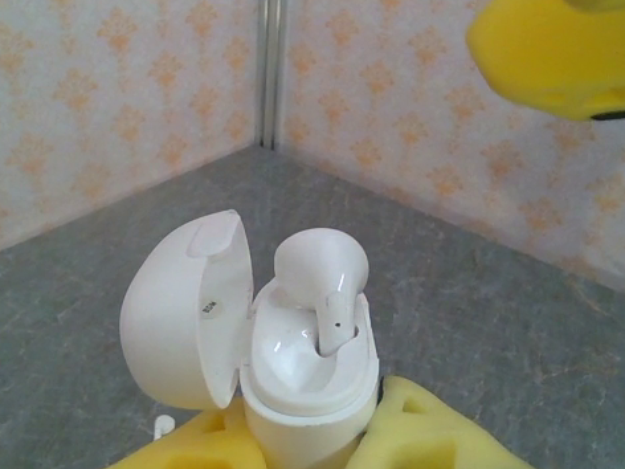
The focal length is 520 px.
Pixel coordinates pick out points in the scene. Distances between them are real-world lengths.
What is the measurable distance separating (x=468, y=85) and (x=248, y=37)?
360mm

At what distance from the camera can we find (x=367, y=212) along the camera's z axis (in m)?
0.76

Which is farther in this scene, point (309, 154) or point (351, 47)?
point (309, 154)

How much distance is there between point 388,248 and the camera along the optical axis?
0.69 m

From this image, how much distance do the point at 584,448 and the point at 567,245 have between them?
33.7cm

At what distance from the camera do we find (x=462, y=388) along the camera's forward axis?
0.50m

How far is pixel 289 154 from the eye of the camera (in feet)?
3.13

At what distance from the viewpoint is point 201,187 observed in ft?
2.55

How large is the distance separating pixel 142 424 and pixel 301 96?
0.61 meters

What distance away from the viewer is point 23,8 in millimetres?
544

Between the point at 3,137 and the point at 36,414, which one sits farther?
the point at 3,137

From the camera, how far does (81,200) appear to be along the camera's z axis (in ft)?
2.28

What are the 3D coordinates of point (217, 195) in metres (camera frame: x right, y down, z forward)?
(-0.139, -0.058, 0.763)

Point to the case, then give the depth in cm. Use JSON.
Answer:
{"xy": [298, 404], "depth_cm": 6.9}

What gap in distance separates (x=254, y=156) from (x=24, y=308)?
454mm

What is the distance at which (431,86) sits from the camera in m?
0.74

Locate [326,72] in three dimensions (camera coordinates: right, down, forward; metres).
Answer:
(0.022, -0.262, 0.837)

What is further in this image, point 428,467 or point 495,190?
point 495,190
